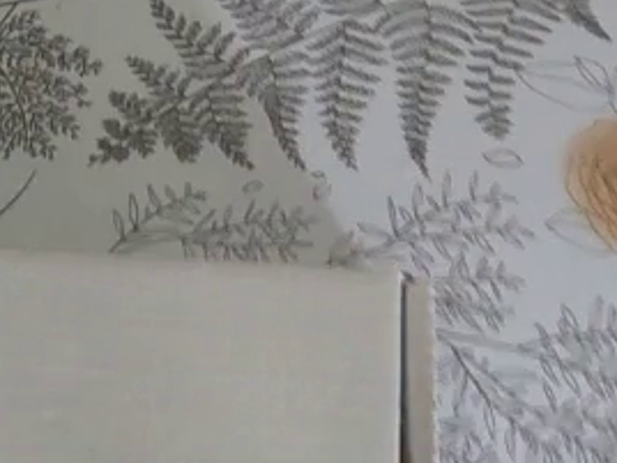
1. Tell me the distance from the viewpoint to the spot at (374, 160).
22.6 centimeters.
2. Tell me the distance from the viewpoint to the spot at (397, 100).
23.4 centimeters.
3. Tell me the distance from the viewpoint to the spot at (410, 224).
21.8 centimeters.
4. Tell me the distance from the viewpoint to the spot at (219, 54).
24.0 centimeters.
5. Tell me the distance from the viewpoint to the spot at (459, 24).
24.6 centimeters.
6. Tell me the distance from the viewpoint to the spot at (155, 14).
24.5 centimeters.
